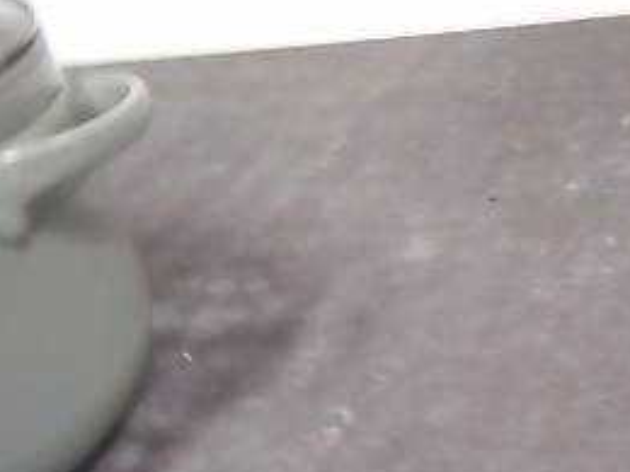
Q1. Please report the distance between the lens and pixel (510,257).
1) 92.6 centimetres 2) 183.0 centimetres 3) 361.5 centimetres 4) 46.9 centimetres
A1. 4

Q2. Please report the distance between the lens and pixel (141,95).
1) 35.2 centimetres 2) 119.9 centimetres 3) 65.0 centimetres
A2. 1

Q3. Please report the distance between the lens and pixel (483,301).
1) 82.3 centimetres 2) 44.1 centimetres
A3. 2

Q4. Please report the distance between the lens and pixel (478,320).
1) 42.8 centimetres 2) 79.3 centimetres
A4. 1

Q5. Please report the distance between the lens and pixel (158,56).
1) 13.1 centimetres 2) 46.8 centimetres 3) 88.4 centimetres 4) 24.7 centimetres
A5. 3

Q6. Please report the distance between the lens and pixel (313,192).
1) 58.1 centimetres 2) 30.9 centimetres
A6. 1

